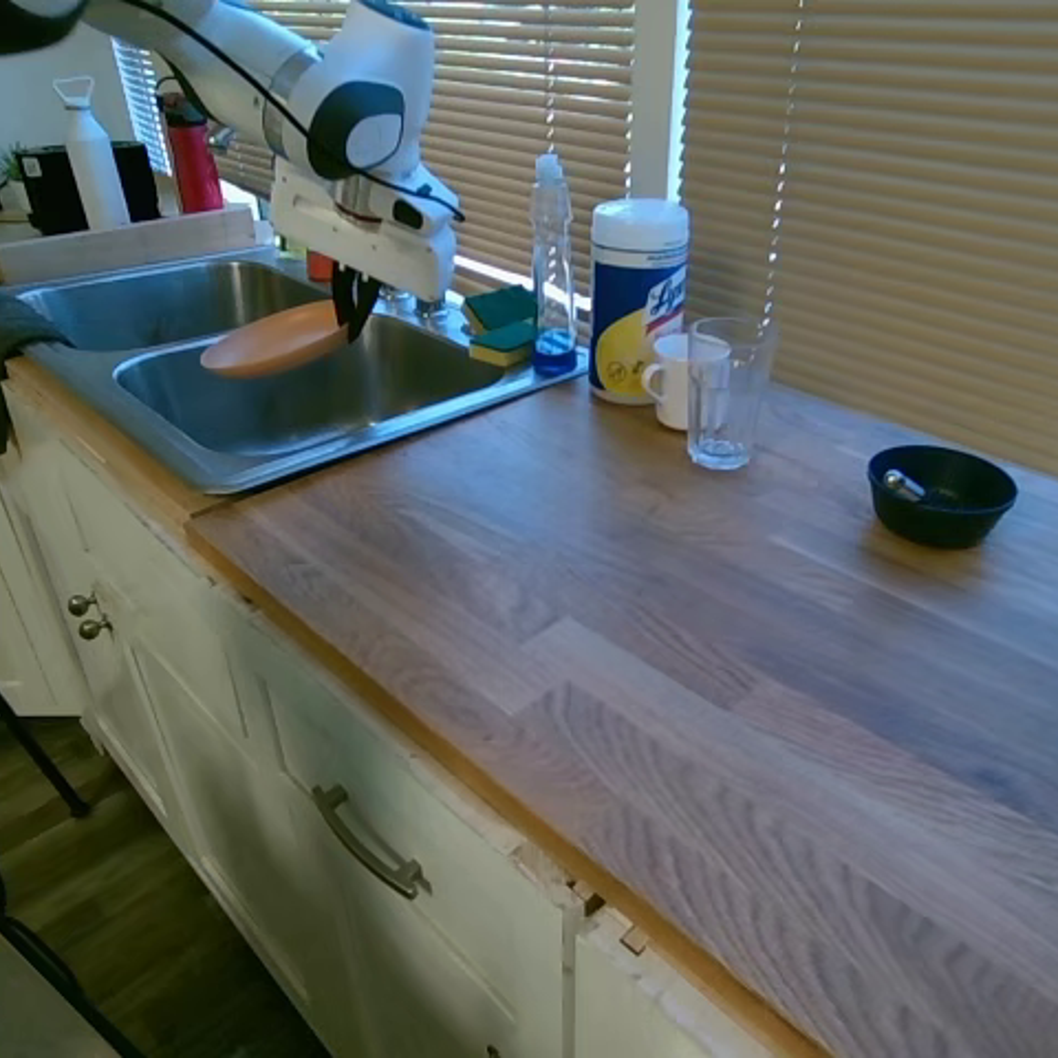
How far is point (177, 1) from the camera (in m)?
0.498
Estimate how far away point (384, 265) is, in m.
0.896
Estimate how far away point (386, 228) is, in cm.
86.4
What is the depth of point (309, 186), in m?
0.868
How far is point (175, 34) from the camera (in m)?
0.520
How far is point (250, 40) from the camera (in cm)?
70.5
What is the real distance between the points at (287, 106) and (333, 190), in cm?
14.0
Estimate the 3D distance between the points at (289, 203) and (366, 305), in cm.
12.4
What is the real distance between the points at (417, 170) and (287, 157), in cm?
14.6
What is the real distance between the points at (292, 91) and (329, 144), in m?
0.047
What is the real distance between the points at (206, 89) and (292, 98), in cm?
8.3
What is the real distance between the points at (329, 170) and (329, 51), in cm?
9.1
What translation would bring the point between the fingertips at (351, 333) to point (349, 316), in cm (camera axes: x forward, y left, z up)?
-2.5, -0.4, 1.4
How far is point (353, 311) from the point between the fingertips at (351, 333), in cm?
3.9
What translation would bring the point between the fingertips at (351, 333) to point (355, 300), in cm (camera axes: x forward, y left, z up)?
-4.4, -1.6, 2.6
